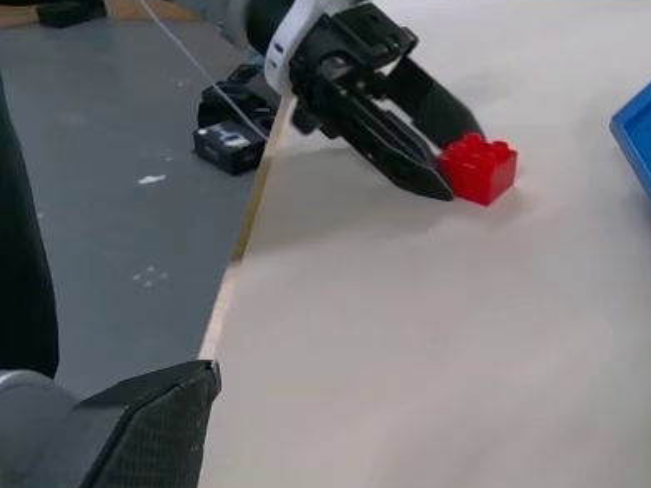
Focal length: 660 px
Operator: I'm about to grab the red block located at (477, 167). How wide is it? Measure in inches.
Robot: I'd put it at 1.6 inches.
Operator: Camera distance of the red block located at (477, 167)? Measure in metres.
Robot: 0.319 metres.
